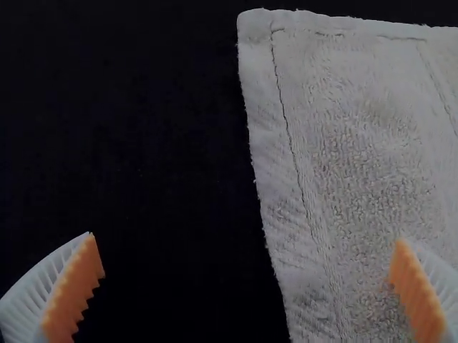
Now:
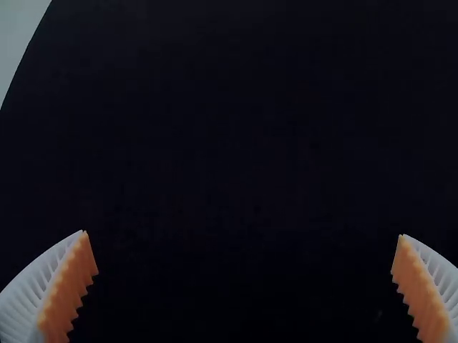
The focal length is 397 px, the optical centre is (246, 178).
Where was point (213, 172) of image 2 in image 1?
[119, 220]
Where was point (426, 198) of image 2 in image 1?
out of view
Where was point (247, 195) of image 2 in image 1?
[194, 285]
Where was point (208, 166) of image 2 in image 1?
[109, 205]
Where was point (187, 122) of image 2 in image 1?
[77, 89]
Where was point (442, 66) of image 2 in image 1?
out of view
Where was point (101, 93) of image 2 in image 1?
out of view
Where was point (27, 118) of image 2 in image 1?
out of view
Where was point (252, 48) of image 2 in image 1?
out of view
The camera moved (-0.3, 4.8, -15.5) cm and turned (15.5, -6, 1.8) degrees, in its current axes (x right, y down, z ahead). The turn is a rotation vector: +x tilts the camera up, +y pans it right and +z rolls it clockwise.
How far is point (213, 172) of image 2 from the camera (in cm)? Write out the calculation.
Same point in image 1: (119, 220)
Lens distortion: too large to triangulate
Estimated depth ≈ 26.3 cm
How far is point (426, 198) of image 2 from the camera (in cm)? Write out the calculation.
Same point in image 1: out of view, so can't triangulate
Estimated depth ≈ 24.5 cm
